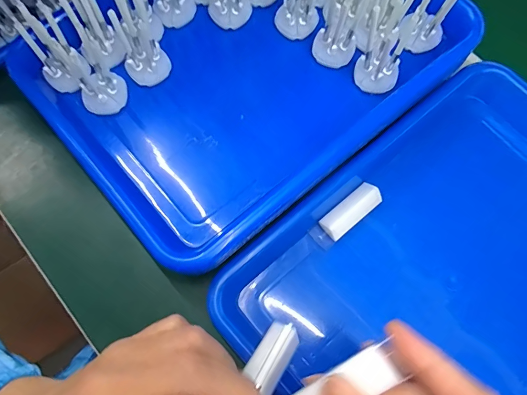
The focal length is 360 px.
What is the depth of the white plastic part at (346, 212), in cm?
30.1
